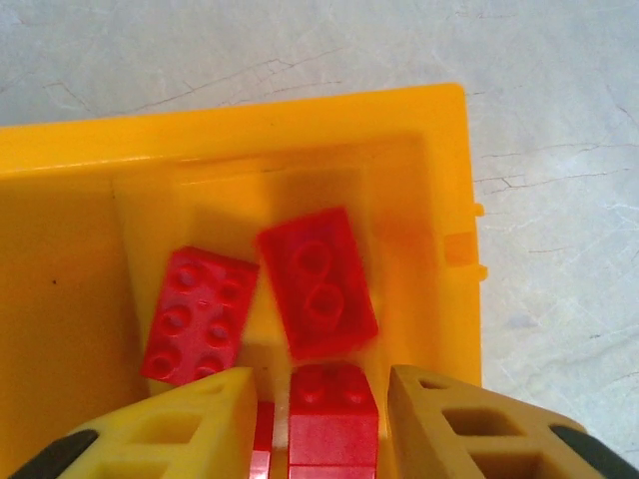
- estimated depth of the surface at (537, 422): 6.4 centimetres
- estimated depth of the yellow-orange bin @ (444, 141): 8.1 centimetres
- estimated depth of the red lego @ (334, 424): 12.6 centimetres
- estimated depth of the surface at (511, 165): 15.8 centimetres
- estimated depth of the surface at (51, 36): 14.8 centimetres
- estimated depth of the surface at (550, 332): 16.8 centimetres
